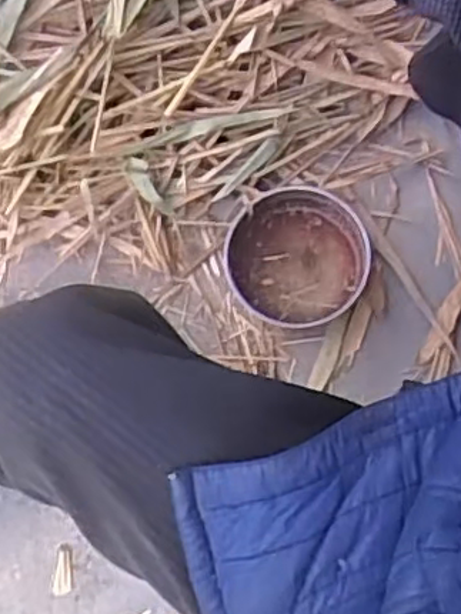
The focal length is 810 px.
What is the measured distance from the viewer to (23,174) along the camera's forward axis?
0.927m

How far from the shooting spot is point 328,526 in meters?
0.469

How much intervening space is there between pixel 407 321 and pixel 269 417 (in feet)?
1.550

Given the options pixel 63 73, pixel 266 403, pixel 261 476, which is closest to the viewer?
pixel 261 476

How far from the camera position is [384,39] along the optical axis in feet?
3.177

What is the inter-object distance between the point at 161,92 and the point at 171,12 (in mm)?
93

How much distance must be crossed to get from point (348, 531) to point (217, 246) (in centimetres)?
55.7

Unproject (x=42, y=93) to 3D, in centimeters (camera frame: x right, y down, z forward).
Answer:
(-20.1, -22.9, 87.8)

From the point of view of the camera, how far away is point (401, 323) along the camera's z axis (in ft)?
3.106

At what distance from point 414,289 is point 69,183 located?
42.6 centimetres

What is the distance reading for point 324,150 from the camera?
97.6cm

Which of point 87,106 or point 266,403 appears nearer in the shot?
point 266,403

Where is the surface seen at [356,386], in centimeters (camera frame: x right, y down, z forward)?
(14.6, 9.1, 93.7)

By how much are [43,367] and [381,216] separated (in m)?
0.584

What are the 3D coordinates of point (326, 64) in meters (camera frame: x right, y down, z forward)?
(0.116, -0.295, 0.968)

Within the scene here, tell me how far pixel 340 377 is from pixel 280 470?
0.482m

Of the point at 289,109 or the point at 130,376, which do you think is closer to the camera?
the point at 130,376

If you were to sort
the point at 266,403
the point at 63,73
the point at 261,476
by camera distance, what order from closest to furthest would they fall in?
the point at 261,476
the point at 266,403
the point at 63,73

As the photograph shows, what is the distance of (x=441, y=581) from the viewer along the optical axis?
411mm

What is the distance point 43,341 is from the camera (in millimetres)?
483

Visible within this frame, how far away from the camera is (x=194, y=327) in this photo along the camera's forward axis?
963 mm

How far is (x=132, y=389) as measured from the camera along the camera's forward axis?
1.570ft
